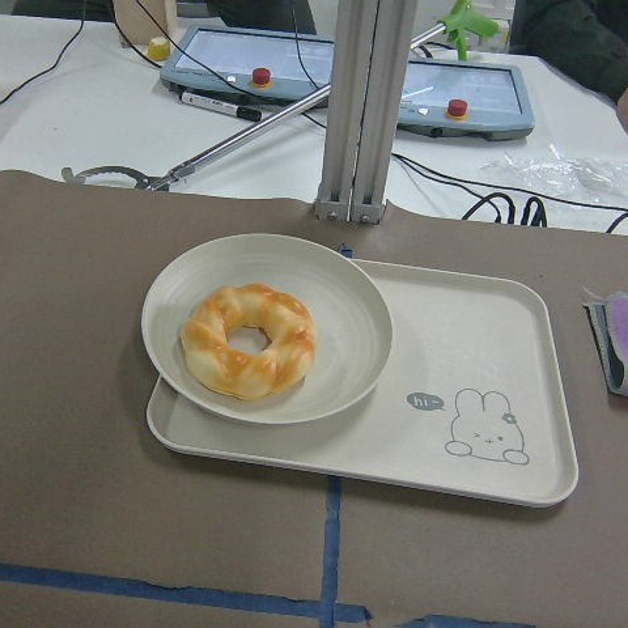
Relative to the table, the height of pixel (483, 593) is 0 millimeters.
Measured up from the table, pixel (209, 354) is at 38 millimeters.
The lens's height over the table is 382 millimeters.
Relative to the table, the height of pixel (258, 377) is 34 millimeters.
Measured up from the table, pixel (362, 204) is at 28 millimeters.
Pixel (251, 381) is 33 millimeters above the table.
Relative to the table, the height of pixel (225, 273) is 20 millimeters.
